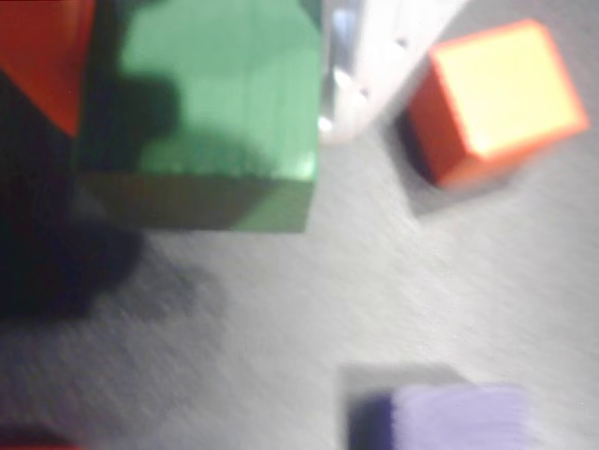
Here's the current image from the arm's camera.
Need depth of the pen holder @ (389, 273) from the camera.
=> I can't answer that: there isn't a pen holder in the photo.
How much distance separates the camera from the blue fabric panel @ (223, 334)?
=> I can't find the blue fabric panel in this picture.
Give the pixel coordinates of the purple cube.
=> (449, 416)
